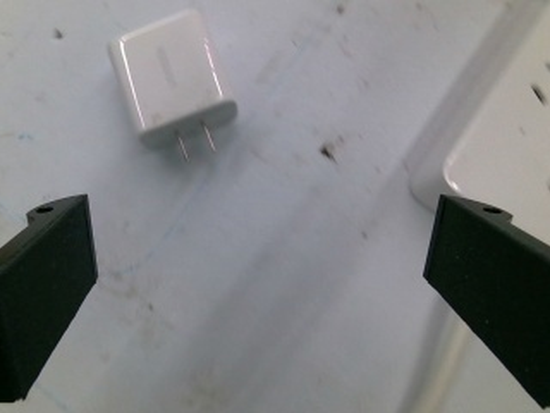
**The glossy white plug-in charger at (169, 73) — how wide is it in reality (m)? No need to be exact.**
0.04

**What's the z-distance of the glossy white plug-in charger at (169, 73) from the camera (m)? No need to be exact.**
0.16

